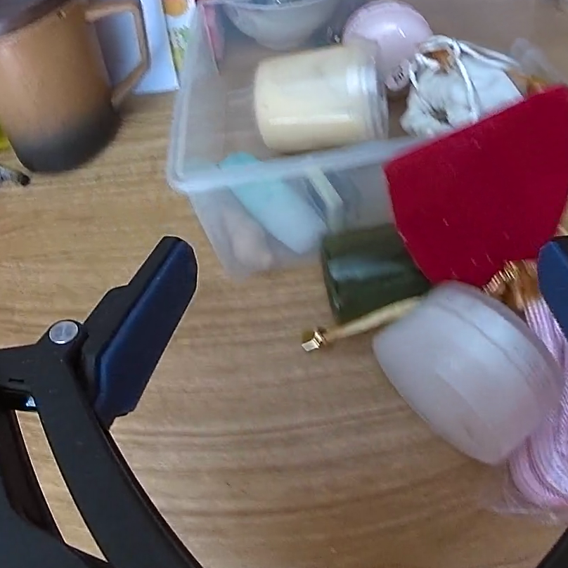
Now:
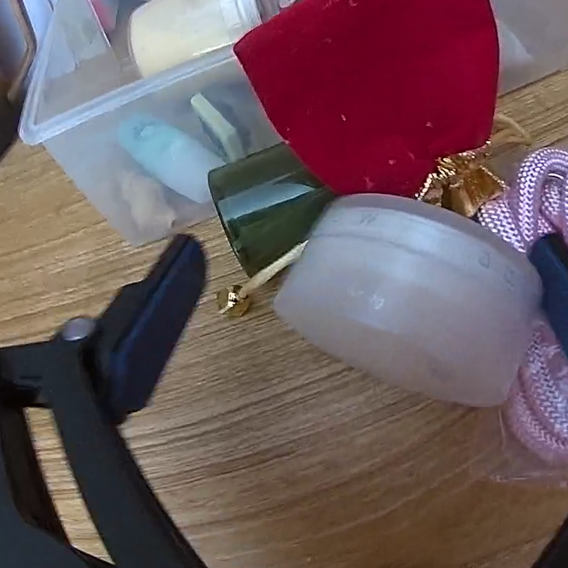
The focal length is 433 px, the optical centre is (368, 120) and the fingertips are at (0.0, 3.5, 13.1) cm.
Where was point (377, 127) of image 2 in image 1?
[468, 236]
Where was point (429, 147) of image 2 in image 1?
[503, 254]
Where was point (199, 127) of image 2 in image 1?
[306, 189]
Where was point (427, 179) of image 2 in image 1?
[494, 276]
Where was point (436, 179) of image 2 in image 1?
[501, 277]
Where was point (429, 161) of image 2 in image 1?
[499, 263]
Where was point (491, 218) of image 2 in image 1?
[534, 315]
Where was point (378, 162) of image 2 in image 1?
[464, 260]
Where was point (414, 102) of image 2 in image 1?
[499, 221]
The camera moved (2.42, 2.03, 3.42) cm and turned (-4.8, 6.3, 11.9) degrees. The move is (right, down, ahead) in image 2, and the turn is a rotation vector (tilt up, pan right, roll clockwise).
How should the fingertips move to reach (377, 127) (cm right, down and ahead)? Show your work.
Match in image 1: (468, 236)
Lens distortion: too large to triangulate
Estimated depth ≈ 12.2 cm
Right of the camera = (x − centre x) × depth ÷ focal length = (377 − 368) × 12.2 ÷ 433 = 0.3 cm
Down from the camera = (y − centre y) × depth ÷ focal length = (127 − 120) × 12.2 ÷ 433 = 0.2 cm
Offset = (right, down, depth) − fingertips = (0.3, 0.2, 12.2) − (0.0, 3.5, 13.1) = (0.3, -3.3, -0.9) cm
Between the fingers? no
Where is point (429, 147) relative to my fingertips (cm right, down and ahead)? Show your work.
Match in image 1: (503, 254)
Lens distortion: too large to triangulate
Estimated depth ≈ 13.0 cm
Right of the camera = (x − centre x) × depth ÷ focal length = (429 − 368) × 13.0 ÷ 433 = 1.8 cm
Down from the camera = (y − centre y) × depth ÷ focal length = (147 − 120) × 13.0 ÷ 433 = 0.8 cm
Offset = (right, down, depth) − fingertips = (1.8, 0.8, 13.0) − (0.0, 3.5, 13.1) = (1.8, -2.7, -0.1) cm
Between the fingers? no
